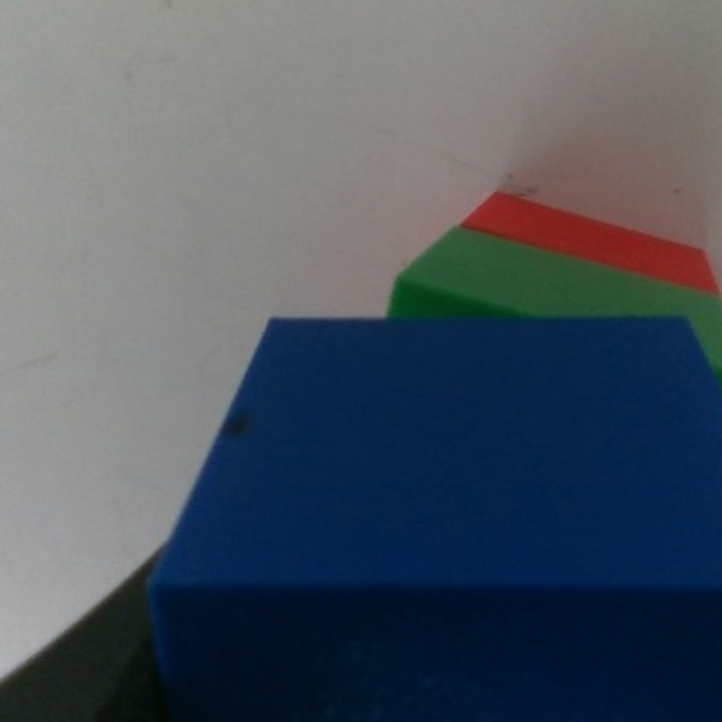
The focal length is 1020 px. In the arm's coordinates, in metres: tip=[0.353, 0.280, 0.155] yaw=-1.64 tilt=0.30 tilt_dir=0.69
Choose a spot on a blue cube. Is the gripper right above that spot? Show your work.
Blue cube: at (486, 542)
Going straight down, the gripper lands at: (465, 596)
Error right in the picture ~ 0.005 m
Error up in the picture ~ 0.013 m
Picture right, in the arm's axes = (cos(yaw), sin(yaw)) = (cos(-1.64), sin(-1.64)) = (-0.069, -0.998)
Picture up, in the arm's axes = (-sin(yaw), cos(yaw)) = (0.998, -0.069)
Move = error right * picture right + error up * picture up = 0.005 * (-0.069, -0.998) + 0.013 * (0.998, -0.069) = (0.013, -0.006) m
Goal = tip + move = (0.353, 0.280) + (0.013, -0.006) = (0.366, 0.274) m
Length of the move = sqrt(0.013**2 + (-0.006)**2) = 0.014 m
Lined up (within 0.02 m)? 0.014 < 0.02, so yes
